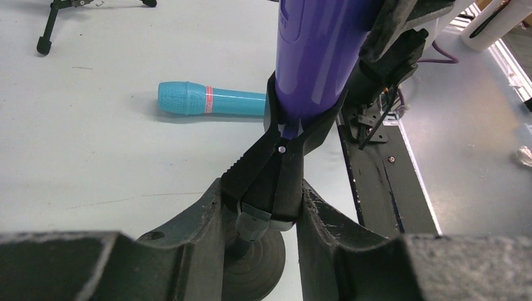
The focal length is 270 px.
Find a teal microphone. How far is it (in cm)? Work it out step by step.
Position in the image: (187, 98)
Edge pixels: (211, 87), (211, 113)
Size in the image = 113 - 87 = 26 px
Actual size ≈ 3.6 cm
Distance = focal length * actual size / size in the image = 270 * 3.6 / 26 = 37.4 cm
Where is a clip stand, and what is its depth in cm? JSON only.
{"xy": [45, 39], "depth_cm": 37.0}
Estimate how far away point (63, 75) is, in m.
0.368
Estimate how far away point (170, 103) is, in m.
0.353
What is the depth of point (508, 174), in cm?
49.5
